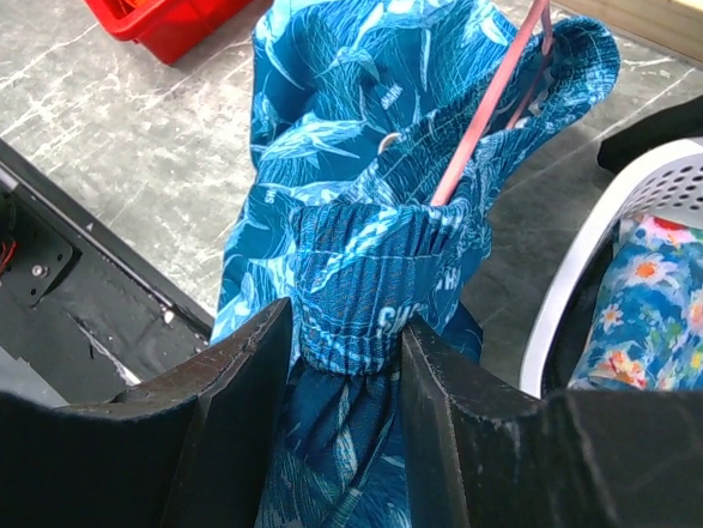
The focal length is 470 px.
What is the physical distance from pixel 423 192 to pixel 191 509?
0.230 meters

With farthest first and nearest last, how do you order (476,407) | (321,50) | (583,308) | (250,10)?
(250,10) → (321,50) → (583,308) → (476,407)

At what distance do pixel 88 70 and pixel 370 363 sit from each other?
529 millimetres

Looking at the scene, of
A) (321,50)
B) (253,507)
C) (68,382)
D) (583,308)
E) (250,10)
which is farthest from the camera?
(250,10)

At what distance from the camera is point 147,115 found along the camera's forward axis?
475 mm

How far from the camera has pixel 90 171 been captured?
0.475 meters

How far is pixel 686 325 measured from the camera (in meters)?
0.275

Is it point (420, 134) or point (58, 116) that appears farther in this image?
point (58, 116)

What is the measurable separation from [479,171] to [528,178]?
0.658 feet

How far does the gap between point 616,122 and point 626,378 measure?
22.8 cm

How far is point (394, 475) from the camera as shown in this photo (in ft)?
0.468

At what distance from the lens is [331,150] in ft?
1.280

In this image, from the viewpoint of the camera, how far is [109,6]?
417 mm

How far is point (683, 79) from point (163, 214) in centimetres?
46.8

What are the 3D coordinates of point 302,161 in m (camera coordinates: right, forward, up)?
(-0.040, 0.386, 0.085)

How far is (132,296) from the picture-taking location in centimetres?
43.4

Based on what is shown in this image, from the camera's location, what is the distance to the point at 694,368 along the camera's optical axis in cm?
28.8

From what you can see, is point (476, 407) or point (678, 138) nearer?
point (476, 407)

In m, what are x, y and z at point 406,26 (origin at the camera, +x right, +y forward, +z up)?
(0.044, 0.370, 0.189)

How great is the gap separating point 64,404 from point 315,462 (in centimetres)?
38.7

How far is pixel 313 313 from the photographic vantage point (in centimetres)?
12.9

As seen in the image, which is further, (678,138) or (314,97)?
(314,97)

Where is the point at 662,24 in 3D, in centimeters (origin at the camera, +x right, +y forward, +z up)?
(24.7, 36.1, 19.0)
